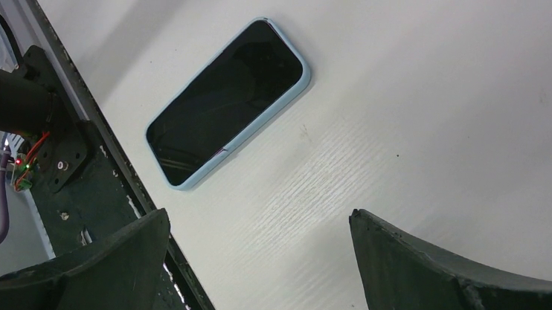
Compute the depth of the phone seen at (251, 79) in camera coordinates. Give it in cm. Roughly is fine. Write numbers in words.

twenty-five centimetres

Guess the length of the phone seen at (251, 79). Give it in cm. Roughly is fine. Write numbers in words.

fifteen centimetres

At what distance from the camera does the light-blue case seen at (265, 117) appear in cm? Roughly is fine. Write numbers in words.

twenty-five centimetres

